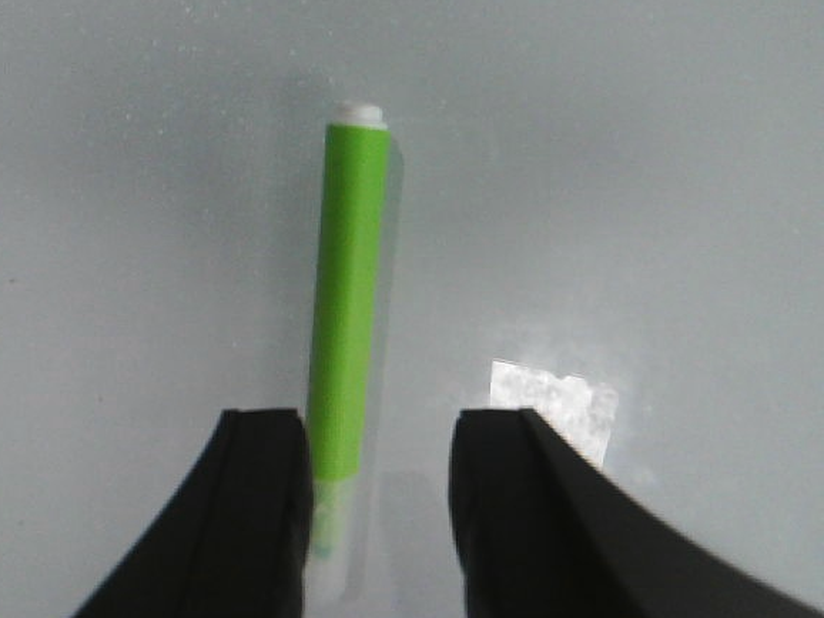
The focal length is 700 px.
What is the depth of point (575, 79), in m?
0.177
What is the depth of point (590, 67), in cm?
17.6
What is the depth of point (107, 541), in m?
0.210
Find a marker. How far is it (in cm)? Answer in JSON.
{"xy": [357, 149], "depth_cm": 17.0}
